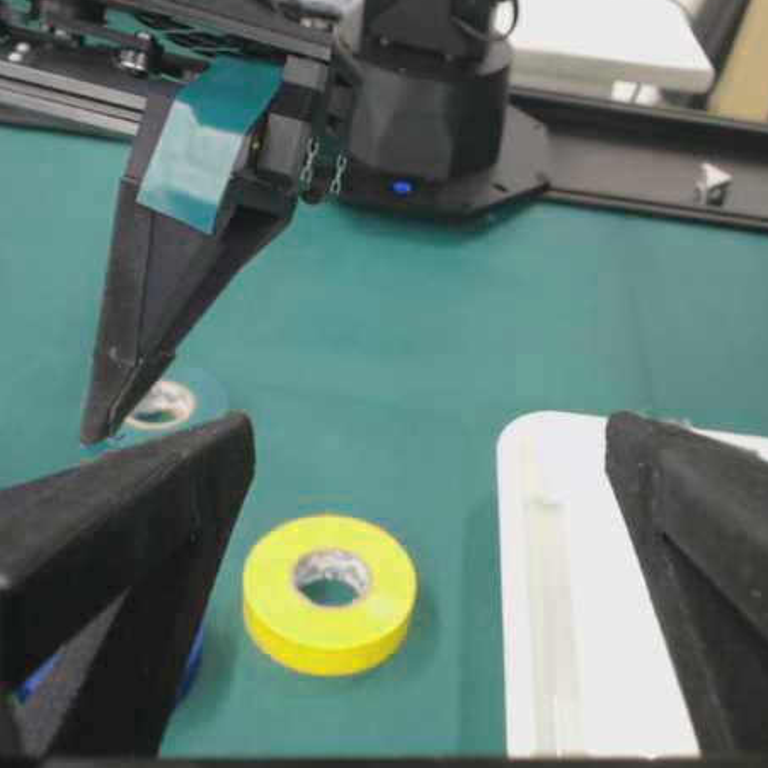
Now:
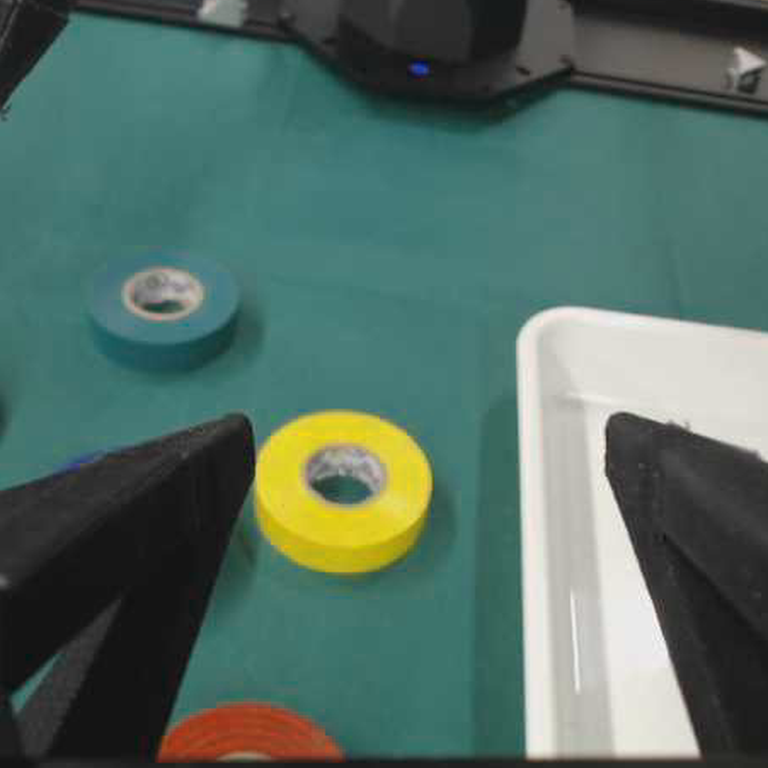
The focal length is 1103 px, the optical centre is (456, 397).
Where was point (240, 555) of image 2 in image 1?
[226, 655]
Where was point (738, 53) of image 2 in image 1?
[705, 168]
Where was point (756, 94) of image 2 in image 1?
[725, 207]
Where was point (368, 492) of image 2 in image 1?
[354, 595]
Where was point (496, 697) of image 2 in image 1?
out of view
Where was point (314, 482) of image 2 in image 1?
[301, 585]
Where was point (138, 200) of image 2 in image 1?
hidden
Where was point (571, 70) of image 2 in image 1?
[546, 186]
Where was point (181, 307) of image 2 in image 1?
[172, 416]
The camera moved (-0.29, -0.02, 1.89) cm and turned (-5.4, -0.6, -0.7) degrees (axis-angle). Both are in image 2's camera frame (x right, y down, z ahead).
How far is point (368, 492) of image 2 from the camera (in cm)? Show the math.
Match in image 1: (354, 595)
Lens distortion: small
With the camera's turn undone = (354, 595) rotated by (5.4, 0.6, 0.7) degrees = (365, 488)
Disparity in y = 488 - 492 = -4 px, too small to triangulate
Estimated depth ~ 47.0 cm
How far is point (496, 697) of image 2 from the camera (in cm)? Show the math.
Match in image 1: out of view, so can't triangulate
Estimated depth ~ 41.0 cm
